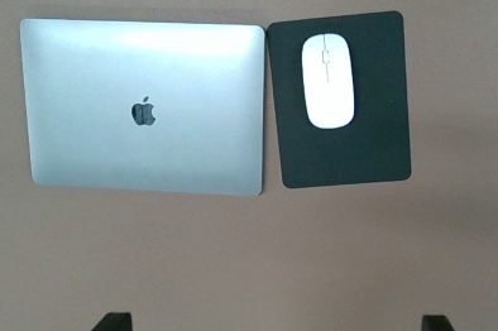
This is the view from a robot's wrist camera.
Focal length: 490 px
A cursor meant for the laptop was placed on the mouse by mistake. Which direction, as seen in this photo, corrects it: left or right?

Left

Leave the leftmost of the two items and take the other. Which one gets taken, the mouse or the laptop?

The mouse

